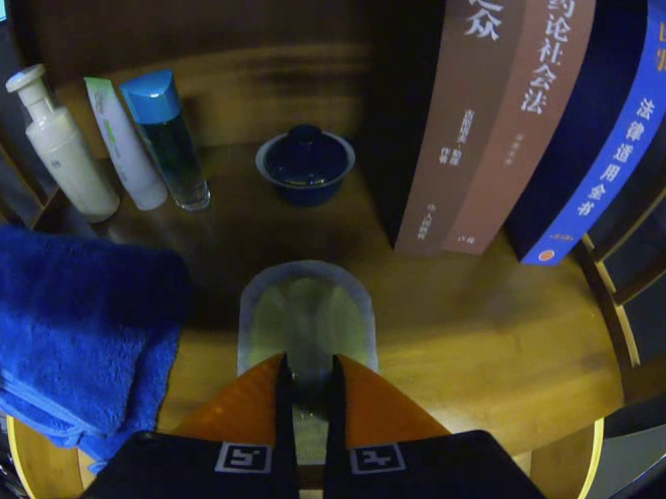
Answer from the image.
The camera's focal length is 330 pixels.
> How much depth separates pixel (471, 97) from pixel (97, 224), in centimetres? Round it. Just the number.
13
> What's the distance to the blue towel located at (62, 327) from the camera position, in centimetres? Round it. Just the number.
13
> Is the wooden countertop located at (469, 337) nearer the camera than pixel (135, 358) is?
no
